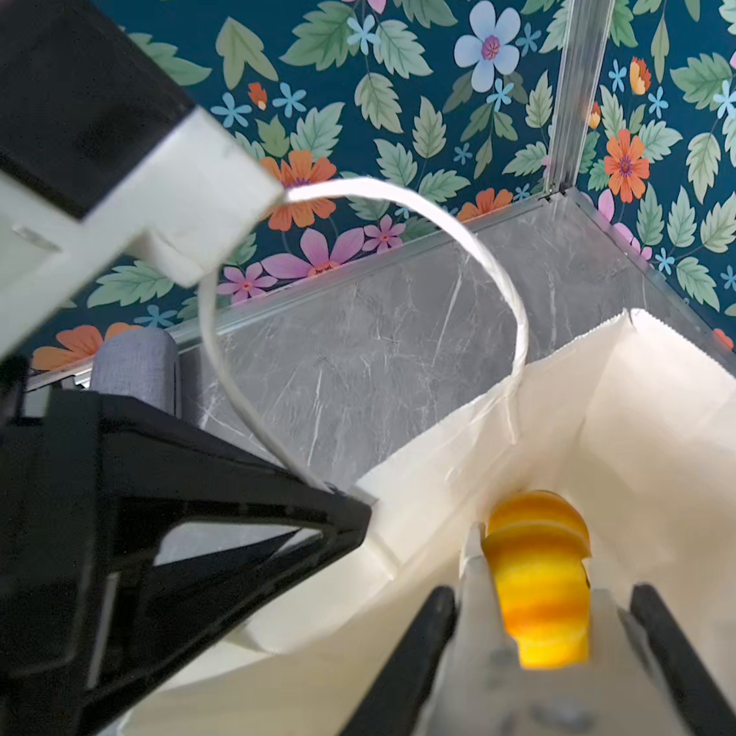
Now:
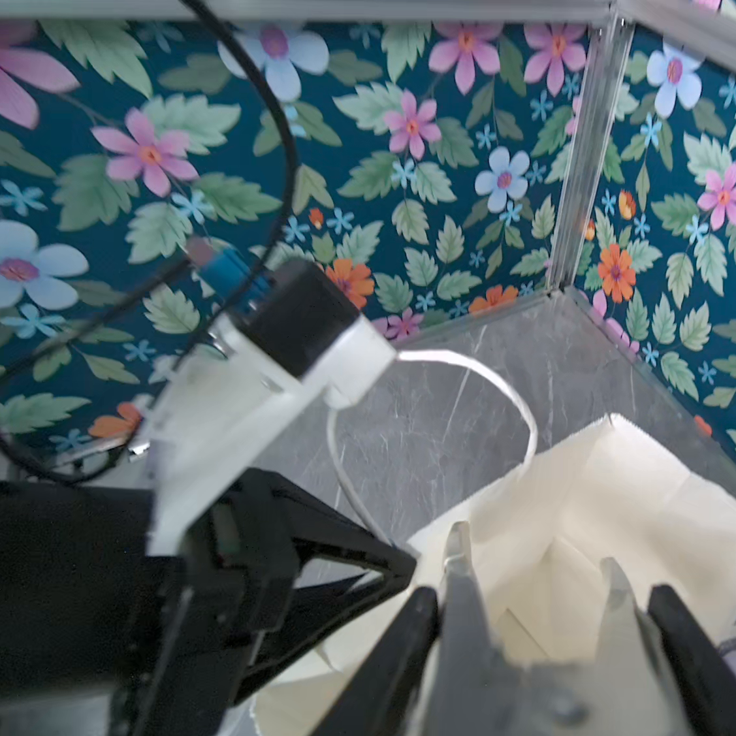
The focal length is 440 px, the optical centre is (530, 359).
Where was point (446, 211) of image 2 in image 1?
[421, 90]
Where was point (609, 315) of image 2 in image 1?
[617, 219]
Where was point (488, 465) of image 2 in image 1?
[484, 387]
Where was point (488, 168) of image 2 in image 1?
[469, 30]
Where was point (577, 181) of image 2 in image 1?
[579, 51]
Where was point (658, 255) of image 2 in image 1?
[677, 137]
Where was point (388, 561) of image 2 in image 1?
[326, 514]
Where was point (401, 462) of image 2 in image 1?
[387, 390]
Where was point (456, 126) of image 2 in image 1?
out of view
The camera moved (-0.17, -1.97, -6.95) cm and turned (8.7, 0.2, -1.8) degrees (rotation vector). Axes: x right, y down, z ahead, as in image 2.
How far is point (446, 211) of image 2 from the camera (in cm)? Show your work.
Same point in image 1: (421, 90)
Lens distortion: small, but non-square pixels can throw off triangulation
Depth ≈ 58.9 cm
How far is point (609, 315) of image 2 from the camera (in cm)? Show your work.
Same point in image 1: (617, 219)
Lens distortion: small, but non-square pixels can throw off triangulation
Depth ≈ 73.6 cm
